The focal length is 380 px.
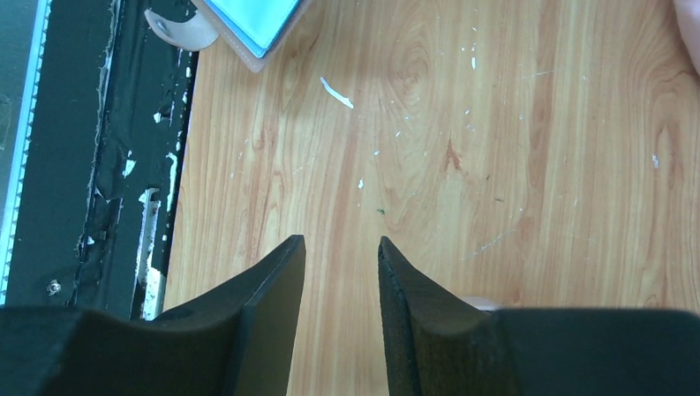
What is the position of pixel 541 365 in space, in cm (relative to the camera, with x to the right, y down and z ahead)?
(1.5, 1.4, 3.0)

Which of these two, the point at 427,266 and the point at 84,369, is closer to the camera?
the point at 84,369

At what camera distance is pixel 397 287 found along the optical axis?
92 millimetres

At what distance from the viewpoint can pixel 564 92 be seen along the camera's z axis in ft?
0.924

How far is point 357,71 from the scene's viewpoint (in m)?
0.289

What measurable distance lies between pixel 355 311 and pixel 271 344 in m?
0.197

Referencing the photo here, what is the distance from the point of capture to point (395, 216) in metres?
0.283

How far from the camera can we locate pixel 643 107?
10.97 inches

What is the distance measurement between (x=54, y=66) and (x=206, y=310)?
1.061 feet

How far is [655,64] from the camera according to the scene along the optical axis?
11.01 inches

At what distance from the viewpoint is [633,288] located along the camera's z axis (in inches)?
10.76

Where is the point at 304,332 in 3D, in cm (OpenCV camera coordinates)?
(-3.4, 9.9, 28.2)

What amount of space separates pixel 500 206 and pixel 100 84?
31.9 centimetres

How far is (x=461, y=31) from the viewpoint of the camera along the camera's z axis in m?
0.287

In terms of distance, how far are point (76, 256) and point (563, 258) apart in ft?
1.197

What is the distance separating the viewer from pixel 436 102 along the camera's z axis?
11.23 inches

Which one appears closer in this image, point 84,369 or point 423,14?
point 84,369

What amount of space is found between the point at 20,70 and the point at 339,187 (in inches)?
10.49

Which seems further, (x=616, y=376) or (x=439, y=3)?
(x=439, y=3)

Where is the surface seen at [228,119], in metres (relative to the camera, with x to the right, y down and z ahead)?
(-0.093, -0.060, 0.291)

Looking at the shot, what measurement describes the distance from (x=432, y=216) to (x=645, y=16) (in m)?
0.222
